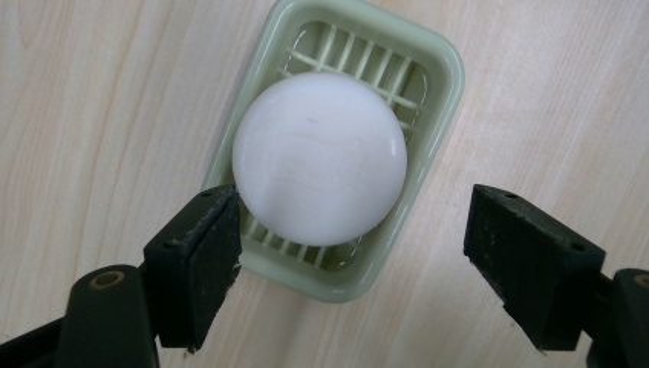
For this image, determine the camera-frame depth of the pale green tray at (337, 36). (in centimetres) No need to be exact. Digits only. 15
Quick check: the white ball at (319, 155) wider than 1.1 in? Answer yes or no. yes
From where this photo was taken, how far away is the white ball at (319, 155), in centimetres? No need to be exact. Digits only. 12
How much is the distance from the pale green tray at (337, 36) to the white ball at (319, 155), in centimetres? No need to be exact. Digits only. 6
